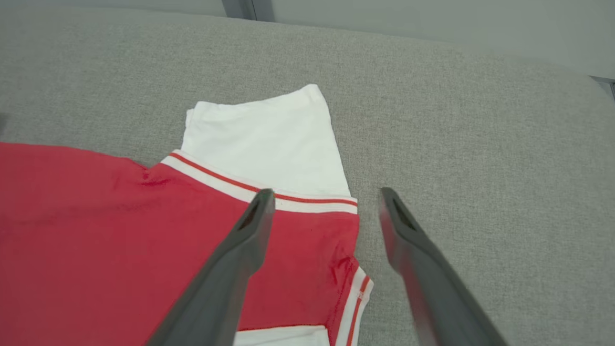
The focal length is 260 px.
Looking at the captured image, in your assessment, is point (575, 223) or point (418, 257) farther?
point (575, 223)

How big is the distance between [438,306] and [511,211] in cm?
21.5

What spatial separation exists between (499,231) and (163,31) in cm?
38.7

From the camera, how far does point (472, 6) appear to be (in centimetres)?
49.3

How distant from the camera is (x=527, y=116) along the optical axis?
9.99 inches

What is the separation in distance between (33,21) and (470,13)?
704 millimetres

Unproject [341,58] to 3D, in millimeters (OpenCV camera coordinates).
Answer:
(36, -120, 272)

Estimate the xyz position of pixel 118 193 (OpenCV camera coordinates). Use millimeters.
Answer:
(-154, 17, 212)

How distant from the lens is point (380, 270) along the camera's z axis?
0.199 meters

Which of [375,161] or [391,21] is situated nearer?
[375,161]

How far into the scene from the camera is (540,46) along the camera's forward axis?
551mm

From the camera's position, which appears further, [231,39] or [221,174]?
[231,39]

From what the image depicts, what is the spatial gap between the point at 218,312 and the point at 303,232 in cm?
14.1

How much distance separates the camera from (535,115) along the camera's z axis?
0.255 m

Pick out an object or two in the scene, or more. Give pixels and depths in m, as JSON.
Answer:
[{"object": "pale wall", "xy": [452, 18], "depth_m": 0.523}]

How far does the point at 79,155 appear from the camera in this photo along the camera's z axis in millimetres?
222

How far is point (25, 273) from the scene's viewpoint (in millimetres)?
194

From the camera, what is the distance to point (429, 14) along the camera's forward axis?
1.724 feet
